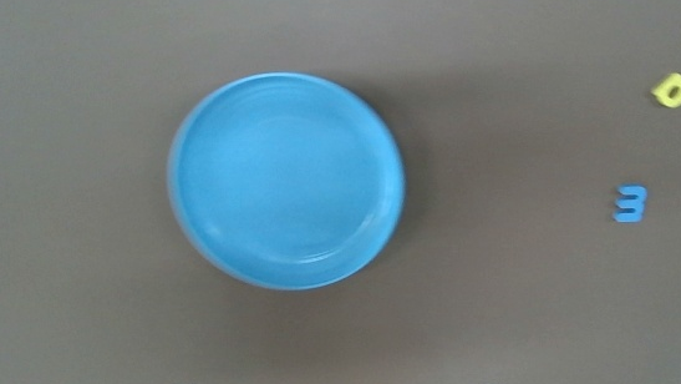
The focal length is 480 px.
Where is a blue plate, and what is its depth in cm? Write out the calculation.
Pixel: (286, 176)
Endpoints: (168, 181), (403, 181)
Size in pixels = 403 - 168 = 235 px
True size ≈ 19.9 cm
Distance = focal length · true size / size in pixels = 480 · 19.9 / 235 = 40.6 cm
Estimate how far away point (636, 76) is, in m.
0.41
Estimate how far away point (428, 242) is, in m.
0.47
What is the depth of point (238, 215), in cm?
43.7
